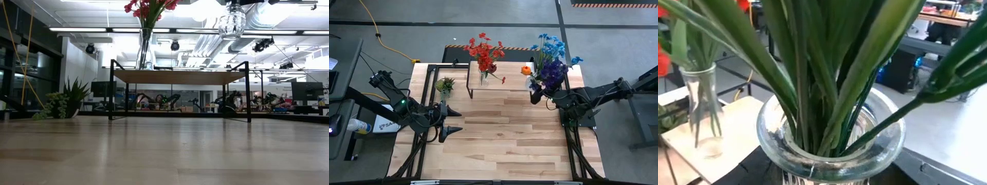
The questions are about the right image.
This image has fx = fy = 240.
Query: Measure how much further back point <970, 161> is relative to point <808, 50>. In m, please.
Result: 1.837
Query: Quick one: depth of point <952, 14>? In m, please.
Result: 2.919
Query: is the camera less than 0.1 m away from point <814, 94>
(yes/no)
Result: yes
Query: Give me the range from the camera to point <688, 179>. In m, please.
Result: 0.483
Query: Kindly provide the distance between point <808, 50> and point <814, 94>. In m, please.
Result: 0.015
